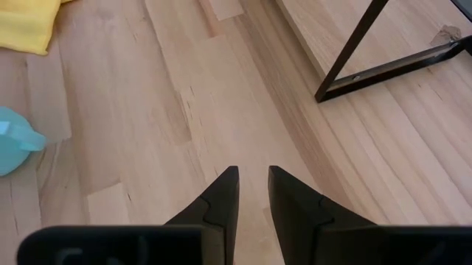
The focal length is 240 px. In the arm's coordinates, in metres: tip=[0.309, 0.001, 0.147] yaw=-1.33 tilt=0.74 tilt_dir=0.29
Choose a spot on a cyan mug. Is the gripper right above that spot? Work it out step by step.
Cyan mug: at (22, 140)
Spot straight below the gripper: (250, 206)
Offset right in the picture ≈ -0.232 m
Offset up in the picture ≈ 0.059 m
Picture right, in the arm's axes = (cos(yaw), sin(yaw)) = (cos(-1.33), sin(-1.33)) = (0.238, -0.971)
Picture up, in the arm's axes = (-sin(yaw), cos(yaw)) = (0.971, 0.238)
Move = offset right · picture right + offset up · picture up = -0.232 · (0.238, -0.971) + 0.059 · (0.971, 0.238) = (0.002, 0.239) m
New position = tip + move = (0.309, 0.001) + (0.002, 0.239) = (0.311, 0.240) m
Distance to move = √(0.002² + 0.239²) = 0.239 m
Lined up (within 0.02 m)? 0.239 ≥ 0.02, so no
